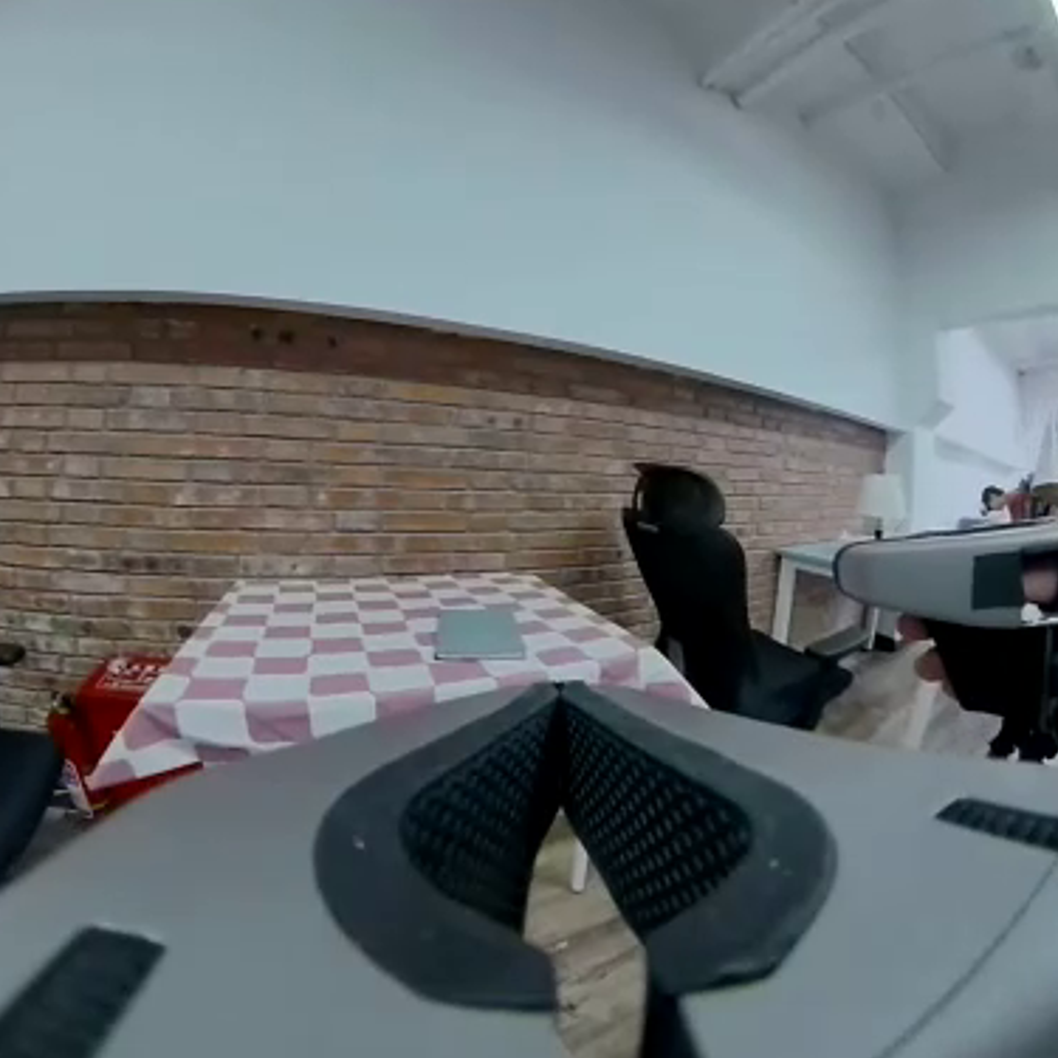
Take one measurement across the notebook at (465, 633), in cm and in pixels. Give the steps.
Physical span ≈ 15.7 cm
Endpoints: (435, 633), (520, 633)
Span in the image = 520 - 435 = 85 px
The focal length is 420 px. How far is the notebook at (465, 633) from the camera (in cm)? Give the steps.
Depth = focal length × physical span / span in the image = 420 × 15.7 / 85 = 77.6 cm
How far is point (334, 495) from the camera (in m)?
1.028
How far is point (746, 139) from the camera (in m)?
1.540
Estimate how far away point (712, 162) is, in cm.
143.5
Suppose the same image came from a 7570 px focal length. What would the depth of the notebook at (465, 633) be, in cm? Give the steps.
Depth = focal length × physical span / span in the image = 7570 × 15.7 / 85 = 1398.2 cm
